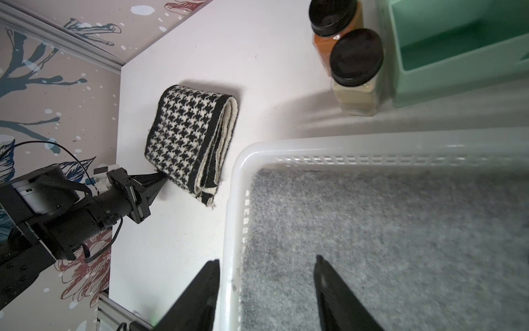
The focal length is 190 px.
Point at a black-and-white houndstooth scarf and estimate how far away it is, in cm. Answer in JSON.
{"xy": [190, 135], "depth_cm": 35.9}
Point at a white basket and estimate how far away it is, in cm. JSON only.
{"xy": [263, 155], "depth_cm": 19.8}
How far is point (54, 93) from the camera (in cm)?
53.5
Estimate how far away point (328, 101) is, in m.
0.27
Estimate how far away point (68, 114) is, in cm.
55.7
